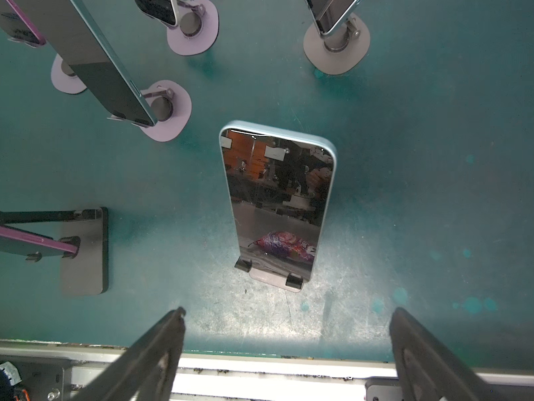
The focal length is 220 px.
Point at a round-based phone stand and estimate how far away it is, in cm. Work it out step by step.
Position in the image: (337, 52)
Opposite edges: (305, 54), (370, 38)
Span in the image = sqrt((370 - 305)^2 + (54 - 38)^2) = 67 px
Physical span ≈ 8.7 cm
Depth = focal length * physical span / span in the image = 220 * 8.7 / 67 = 28.6 cm
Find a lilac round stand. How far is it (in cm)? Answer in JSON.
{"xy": [186, 46], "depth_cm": 33.9}
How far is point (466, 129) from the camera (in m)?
0.269
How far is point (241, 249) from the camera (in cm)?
21.7
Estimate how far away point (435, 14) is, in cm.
28.8
